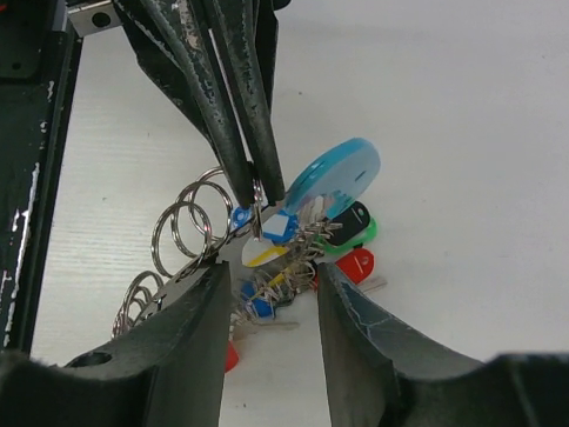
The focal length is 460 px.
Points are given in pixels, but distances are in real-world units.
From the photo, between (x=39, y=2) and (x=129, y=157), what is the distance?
0.151 metres

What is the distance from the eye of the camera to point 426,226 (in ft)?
1.113

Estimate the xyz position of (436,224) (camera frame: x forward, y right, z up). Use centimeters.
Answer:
(34.1, 11.3, -0.8)

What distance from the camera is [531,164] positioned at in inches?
14.45

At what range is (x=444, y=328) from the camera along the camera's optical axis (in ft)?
1.034

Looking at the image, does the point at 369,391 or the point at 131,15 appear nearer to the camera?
the point at 369,391

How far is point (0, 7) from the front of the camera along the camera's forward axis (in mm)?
351

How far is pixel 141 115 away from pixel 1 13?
138 mm

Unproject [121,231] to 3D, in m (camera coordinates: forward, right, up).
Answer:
(0.315, -0.112, -0.012)

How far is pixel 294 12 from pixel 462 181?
200 millimetres

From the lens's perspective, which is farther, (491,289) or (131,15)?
(491,289)

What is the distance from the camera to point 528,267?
0.337 metres

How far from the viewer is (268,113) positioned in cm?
11.9

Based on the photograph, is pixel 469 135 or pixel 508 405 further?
pixel 469 135

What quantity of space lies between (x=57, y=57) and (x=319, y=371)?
30.5 centimetres

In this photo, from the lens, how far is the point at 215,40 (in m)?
0.113

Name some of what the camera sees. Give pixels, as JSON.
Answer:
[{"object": "keyring", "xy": [333, 177]}]

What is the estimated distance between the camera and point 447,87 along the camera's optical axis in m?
0.384
